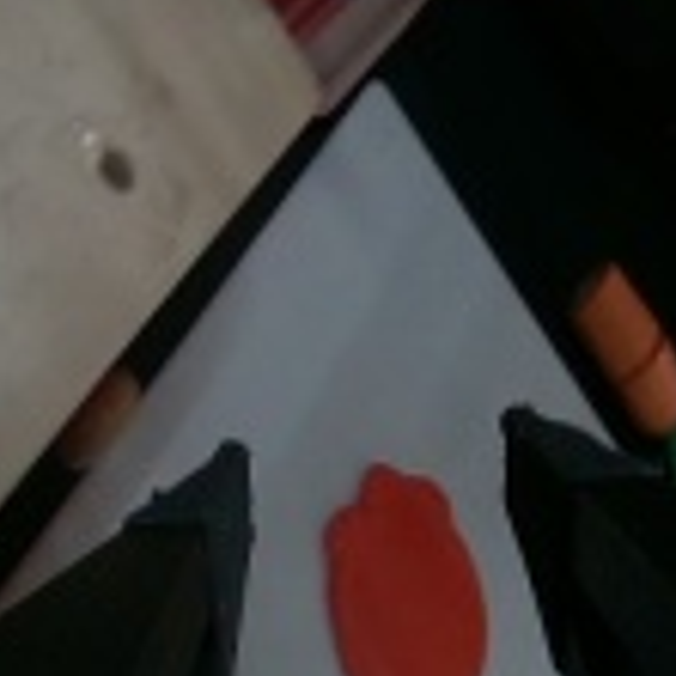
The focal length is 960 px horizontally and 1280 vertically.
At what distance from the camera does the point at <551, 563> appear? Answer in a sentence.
In this image, the depth of the point at <551, 563> is roughly 127 mm.

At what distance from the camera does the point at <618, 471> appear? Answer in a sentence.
In this image, the depth of the point at <618, 471> is roughly 117 mm.

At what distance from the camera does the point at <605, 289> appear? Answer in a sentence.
In this image, the depth of the point at <605, 289> is roughly 458 mm.

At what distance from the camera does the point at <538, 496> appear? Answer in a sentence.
In this image, the depth of the point at <538, 496> is roughly 130 mm.

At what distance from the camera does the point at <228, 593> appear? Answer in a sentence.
In this image, the depth of the point at <228, 593> is roughly 128 mm.

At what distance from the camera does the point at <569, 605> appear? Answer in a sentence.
In this image, the depth of the point at <569, 605> is roughly 124 mm.

